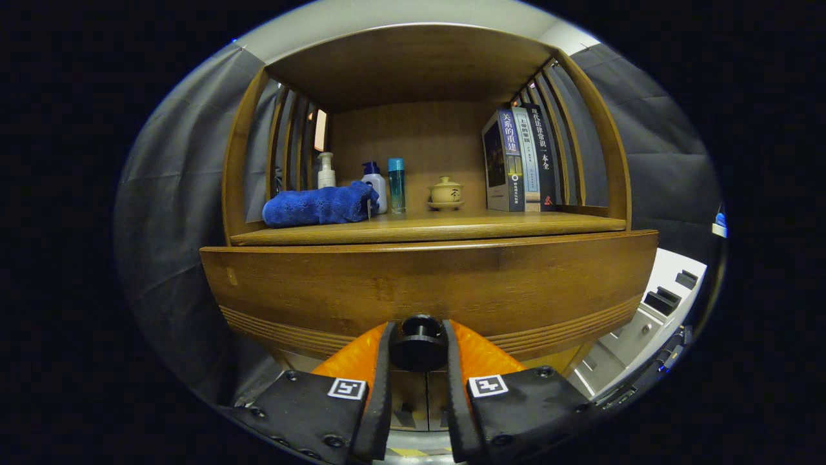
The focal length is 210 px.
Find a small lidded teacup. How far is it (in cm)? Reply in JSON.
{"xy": [445, 192], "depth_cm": 45.6}
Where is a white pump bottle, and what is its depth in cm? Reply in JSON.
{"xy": [327, 170], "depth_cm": 46.9}
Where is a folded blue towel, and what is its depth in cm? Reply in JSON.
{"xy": [319, 205], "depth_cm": 27.5}
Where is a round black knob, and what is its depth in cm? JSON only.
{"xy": [419, 342], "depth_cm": 11.0}
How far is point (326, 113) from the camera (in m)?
0.476
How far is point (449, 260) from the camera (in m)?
0.148
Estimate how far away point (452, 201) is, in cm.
46.4
